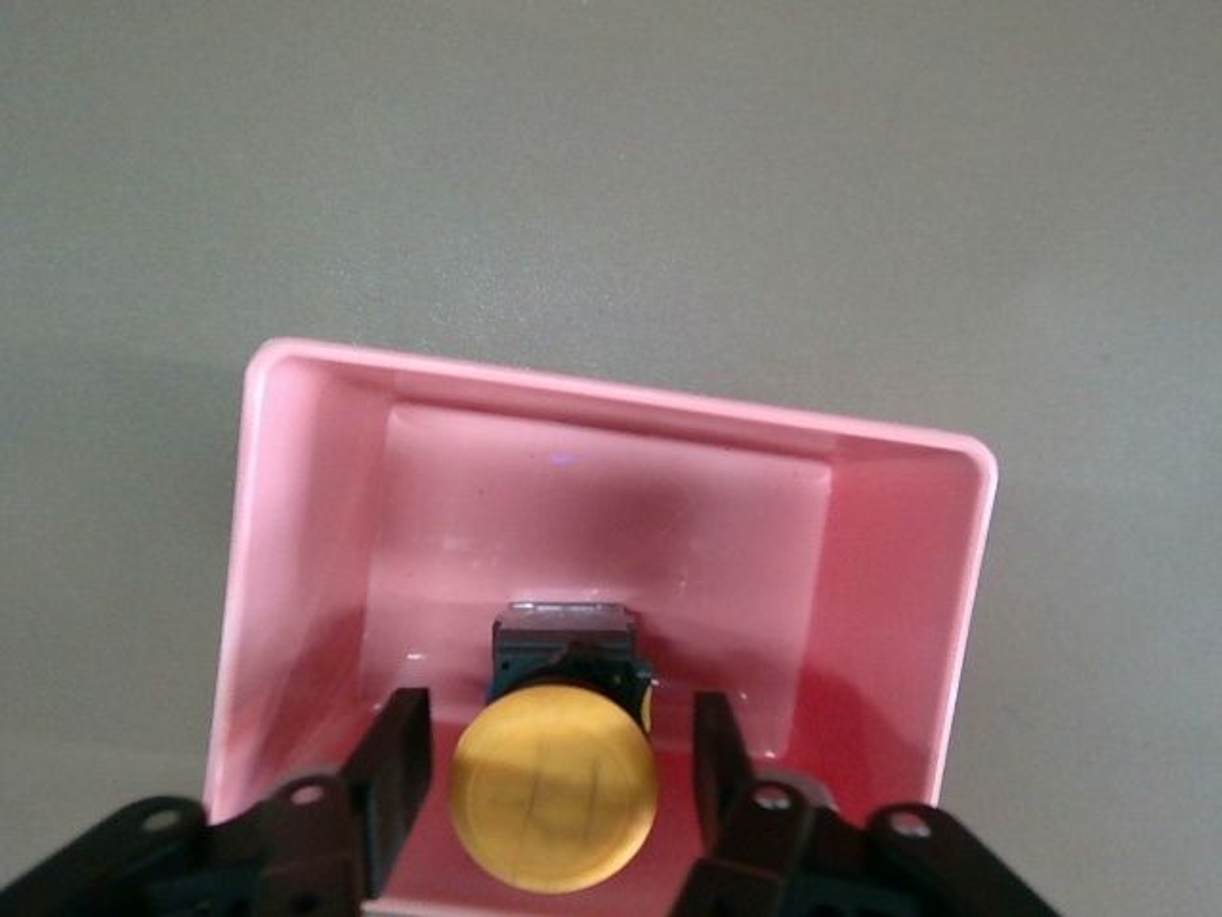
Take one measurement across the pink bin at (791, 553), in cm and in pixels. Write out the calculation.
Real span ≈ 14.5 cm
Edge pixels: (226, 609), (951, 708)
Span in pixels = sqrt((951 - 226)^2 + (708 - 609)^2) = 732 px
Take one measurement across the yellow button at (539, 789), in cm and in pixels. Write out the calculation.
Real span ≈ 3.8 cm
Edge pixels: (449, 789), (655, 789)
Span in pixels = 655 - 449 = 206 px
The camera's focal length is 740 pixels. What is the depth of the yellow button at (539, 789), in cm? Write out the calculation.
Distance = focal length * real span / span in pixels = 740 * 3.8 / 206 = 13.7 cm
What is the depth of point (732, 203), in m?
0.207
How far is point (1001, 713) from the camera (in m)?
0.222
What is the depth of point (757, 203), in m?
0.207
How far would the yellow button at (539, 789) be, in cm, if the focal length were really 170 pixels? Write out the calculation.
Distance = focal length * real span / span in pixels = 170 * 3.8 / 206 = 3.1 cm
